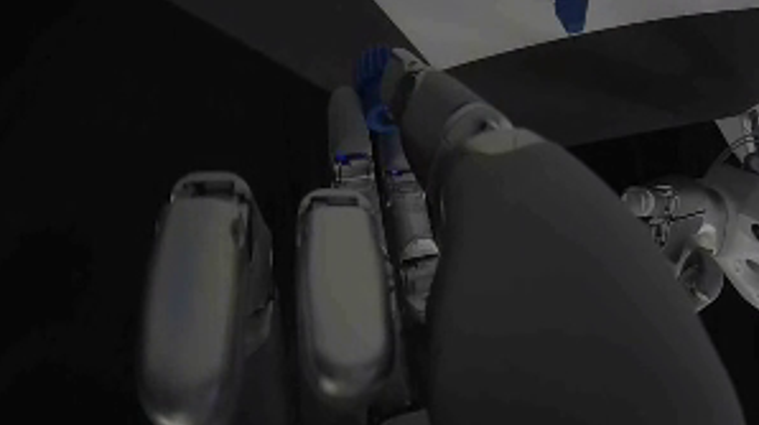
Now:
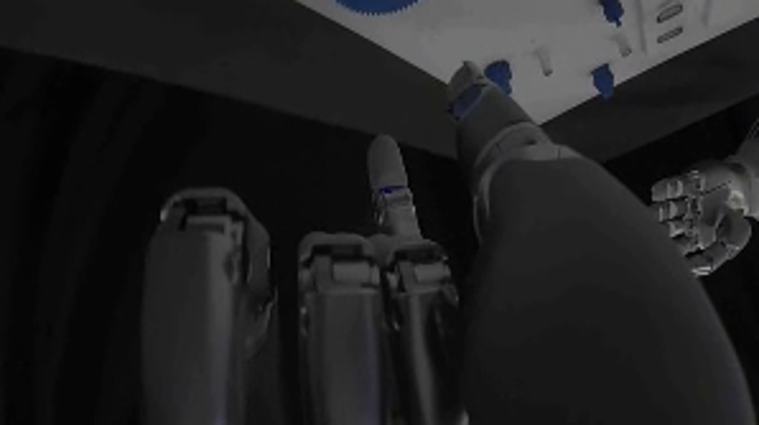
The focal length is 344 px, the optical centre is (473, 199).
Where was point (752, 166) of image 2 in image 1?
[733, 199]
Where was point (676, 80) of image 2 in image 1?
[649, 61]
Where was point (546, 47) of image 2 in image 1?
out of view
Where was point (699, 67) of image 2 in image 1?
[681, 53]
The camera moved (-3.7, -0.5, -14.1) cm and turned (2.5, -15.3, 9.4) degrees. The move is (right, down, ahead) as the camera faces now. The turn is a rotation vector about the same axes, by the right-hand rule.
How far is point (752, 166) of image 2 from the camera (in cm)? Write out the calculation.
Match in image 1: (733, 199)
Lens distortion: too large to triangulate
Depth by eye: about 36.0 cm
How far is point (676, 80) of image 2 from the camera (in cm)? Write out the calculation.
Match in image 1: (649, 61)
Lens distortion: too large to triangulate
Depth by eye: about 40.2 cm
